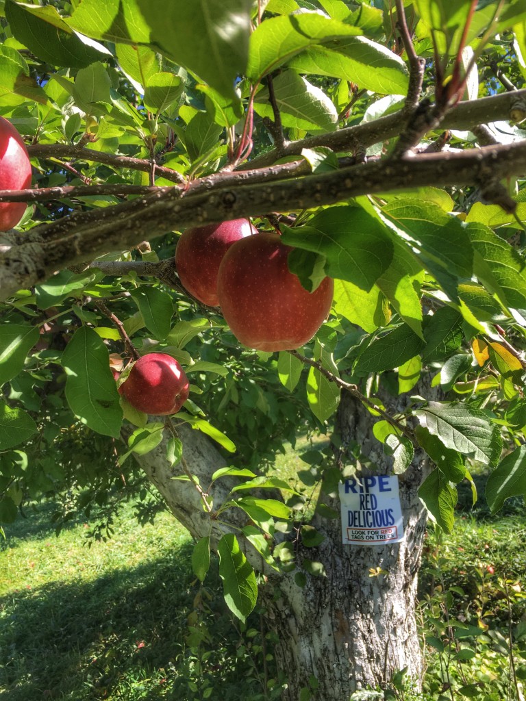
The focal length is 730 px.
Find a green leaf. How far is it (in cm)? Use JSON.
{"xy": [357, 64], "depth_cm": 44.3}
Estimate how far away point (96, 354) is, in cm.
58.4
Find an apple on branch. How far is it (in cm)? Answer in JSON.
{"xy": [269, 296], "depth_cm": 50.4}
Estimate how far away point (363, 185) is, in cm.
33.6
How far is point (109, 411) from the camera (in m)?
0.57
